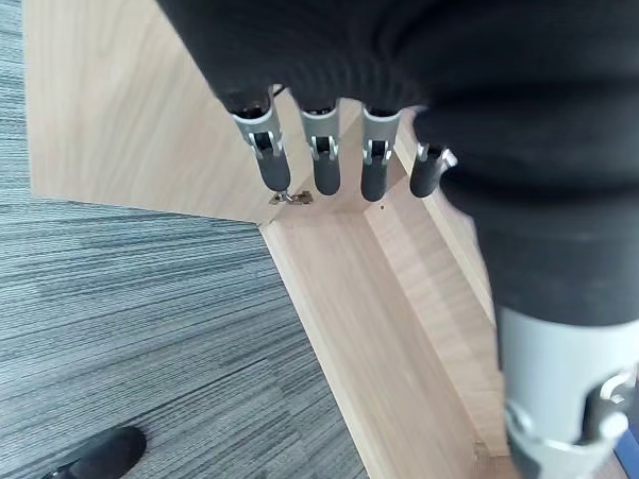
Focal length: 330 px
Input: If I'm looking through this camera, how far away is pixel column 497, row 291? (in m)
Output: ~0.067 metres
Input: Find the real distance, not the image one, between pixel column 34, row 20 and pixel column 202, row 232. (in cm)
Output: ~38.7 centimetres
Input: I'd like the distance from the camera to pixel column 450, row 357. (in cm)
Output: ~70.5 centimetres
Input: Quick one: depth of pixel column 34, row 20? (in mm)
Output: ~312 millimetres
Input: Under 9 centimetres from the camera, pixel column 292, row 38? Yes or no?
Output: yes
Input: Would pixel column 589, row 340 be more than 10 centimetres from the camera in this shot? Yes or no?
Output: no
